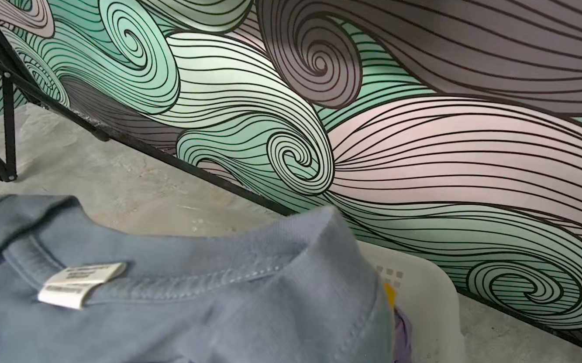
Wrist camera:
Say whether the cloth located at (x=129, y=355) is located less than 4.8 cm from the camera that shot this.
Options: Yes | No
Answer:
No
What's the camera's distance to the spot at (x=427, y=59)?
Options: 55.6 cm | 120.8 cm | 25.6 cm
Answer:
25.6 cm
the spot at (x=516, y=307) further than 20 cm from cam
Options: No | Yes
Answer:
Yes
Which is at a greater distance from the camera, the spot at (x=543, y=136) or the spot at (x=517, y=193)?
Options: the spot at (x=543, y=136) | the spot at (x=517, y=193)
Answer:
the spot at (x=517, y=193)
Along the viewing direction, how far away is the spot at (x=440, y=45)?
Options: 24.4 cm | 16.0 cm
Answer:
24.4 cm
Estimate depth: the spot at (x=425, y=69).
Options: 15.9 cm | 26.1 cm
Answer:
26.1 cm
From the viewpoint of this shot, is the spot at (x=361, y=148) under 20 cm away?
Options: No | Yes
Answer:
No
